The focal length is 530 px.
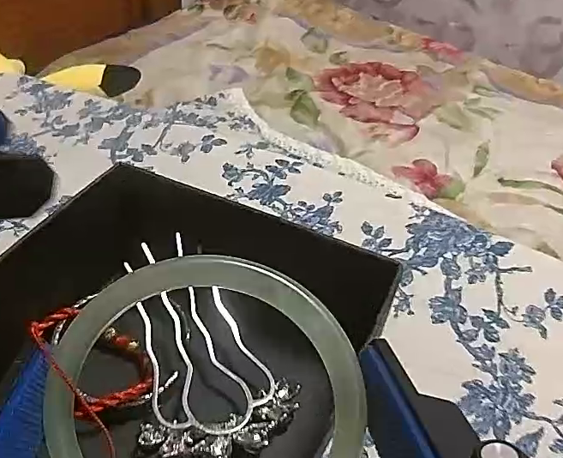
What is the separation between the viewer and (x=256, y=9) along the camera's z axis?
123.3cm

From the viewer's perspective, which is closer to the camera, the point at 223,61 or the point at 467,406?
the point at 467,406

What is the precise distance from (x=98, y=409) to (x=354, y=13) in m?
1.303

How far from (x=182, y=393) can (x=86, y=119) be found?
0.240 meters

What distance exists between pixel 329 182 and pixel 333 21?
3.556ft

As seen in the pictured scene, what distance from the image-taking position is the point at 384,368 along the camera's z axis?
107mm

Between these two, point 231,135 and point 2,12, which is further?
point 2,12

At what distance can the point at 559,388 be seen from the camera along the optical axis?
212 millimetres

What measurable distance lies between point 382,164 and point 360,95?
0.244 m

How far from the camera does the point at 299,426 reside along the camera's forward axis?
0.629 ft

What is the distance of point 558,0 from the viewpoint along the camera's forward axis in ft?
5.259

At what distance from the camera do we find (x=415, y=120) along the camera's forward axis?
96.6cm

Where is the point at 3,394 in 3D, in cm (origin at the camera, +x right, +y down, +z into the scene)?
(-5.2, 3.3, 8.8)

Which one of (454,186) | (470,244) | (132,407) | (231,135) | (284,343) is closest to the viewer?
(132,407)

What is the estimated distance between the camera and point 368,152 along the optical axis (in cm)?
86.1

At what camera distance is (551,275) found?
0.871 feet

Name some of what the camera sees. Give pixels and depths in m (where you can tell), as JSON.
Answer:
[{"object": "pale green jade bangle", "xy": [348, 366]}, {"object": "black tray", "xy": [5, 315], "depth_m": 0.180}]

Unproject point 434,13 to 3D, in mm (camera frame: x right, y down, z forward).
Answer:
(606, -813, 1854)
